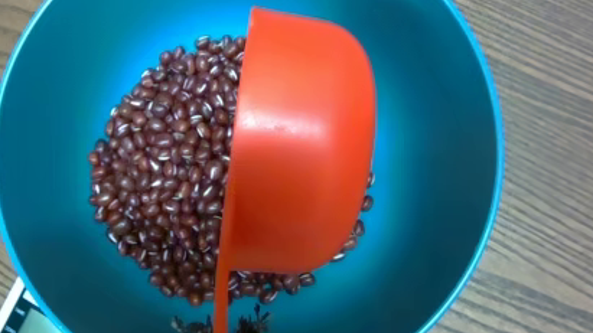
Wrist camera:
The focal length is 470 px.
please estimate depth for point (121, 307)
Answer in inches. 6.6 inches
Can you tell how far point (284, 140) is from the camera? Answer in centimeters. 10.6 centimeters
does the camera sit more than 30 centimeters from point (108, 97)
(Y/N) N
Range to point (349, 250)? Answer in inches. 8.2 inches
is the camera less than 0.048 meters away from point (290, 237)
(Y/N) N
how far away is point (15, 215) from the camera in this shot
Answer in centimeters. 14.4 centimeters
